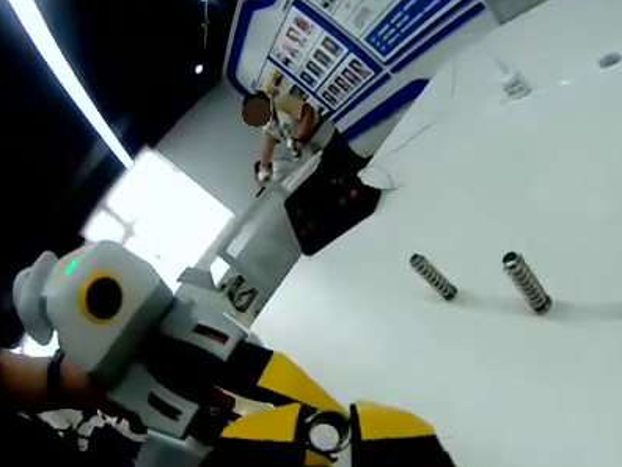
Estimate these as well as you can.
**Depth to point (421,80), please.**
~255 cm

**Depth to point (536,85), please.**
~39 cm

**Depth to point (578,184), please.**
~22 cm

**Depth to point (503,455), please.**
~14 cm

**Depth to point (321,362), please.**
~40 cm

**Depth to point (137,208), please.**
~417 cm

